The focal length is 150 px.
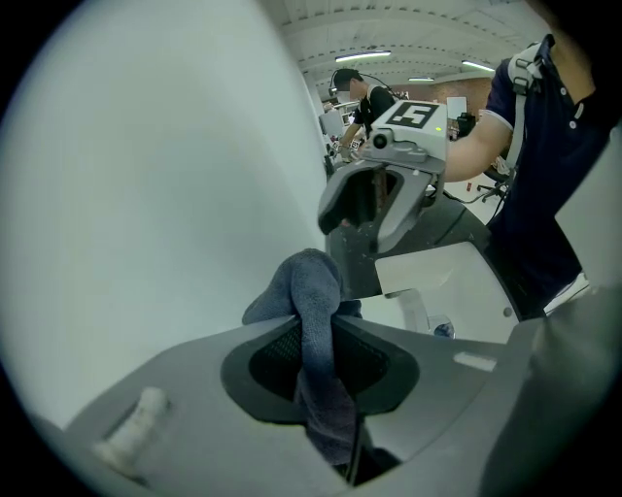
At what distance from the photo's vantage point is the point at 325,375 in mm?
84

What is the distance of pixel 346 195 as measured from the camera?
0.517ft

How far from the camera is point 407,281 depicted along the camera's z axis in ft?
0.958

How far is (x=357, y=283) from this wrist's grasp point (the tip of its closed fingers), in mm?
236

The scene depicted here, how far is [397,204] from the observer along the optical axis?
113mm

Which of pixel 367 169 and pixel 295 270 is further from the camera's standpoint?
pixel 367 169

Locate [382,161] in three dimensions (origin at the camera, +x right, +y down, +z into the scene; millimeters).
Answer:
(80, -97, 146)

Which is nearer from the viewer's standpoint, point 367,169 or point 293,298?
point 293,298

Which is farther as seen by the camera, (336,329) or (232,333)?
(336,329)

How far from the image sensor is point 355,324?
0.283 ft

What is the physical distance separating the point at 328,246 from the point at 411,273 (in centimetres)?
23.3

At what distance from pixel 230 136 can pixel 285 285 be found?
0.162 m

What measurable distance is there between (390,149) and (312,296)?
17.2 centimetres

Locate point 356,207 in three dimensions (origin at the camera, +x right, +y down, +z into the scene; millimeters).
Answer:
(54, -47, 174)

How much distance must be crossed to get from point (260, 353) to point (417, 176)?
0.186 m

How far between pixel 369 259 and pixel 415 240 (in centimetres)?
14.6

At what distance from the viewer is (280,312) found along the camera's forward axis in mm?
104

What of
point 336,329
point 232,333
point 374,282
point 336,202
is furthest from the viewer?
point 374,282

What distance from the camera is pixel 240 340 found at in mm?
66

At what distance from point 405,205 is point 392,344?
0.343ft

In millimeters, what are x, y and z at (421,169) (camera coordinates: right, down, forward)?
(110, -77, 119)

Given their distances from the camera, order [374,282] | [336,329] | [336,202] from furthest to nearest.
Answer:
1. [374,282]
2. [336,202]
3. [336,329]

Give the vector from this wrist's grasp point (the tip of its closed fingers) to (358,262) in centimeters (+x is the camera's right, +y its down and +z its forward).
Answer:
(10.8, -1.0, 25.0)

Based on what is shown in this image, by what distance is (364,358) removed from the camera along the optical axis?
0.067 metres

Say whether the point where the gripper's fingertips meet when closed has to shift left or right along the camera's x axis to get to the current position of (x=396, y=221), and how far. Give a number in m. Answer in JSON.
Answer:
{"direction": "right", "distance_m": 0.058}

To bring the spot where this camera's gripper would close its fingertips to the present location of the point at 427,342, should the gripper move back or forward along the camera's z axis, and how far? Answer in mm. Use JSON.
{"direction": "back", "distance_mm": 55}

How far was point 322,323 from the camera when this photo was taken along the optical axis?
0.313 ft
